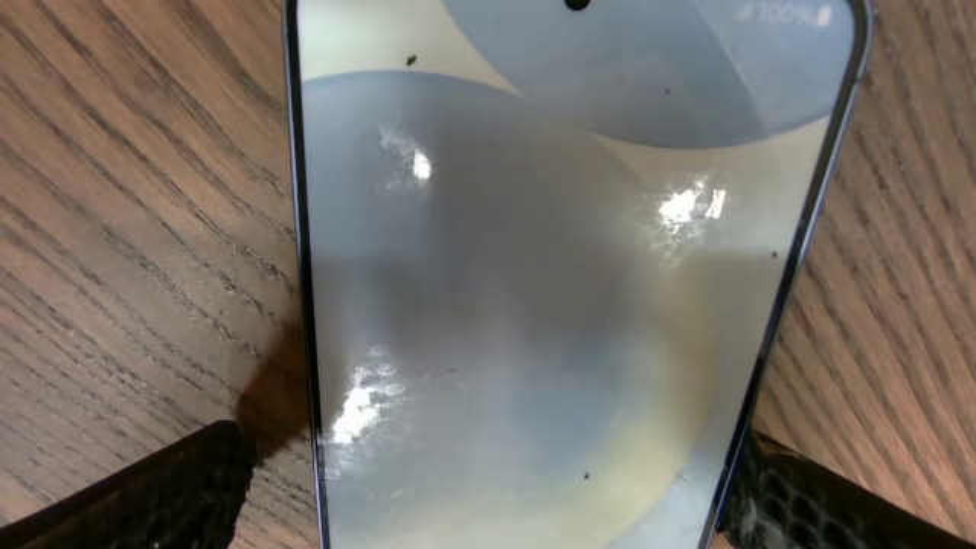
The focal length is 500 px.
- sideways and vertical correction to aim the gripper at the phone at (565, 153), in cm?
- right: 1 centimetre, up: 6 centimetres
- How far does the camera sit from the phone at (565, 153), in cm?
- 7 centimetres
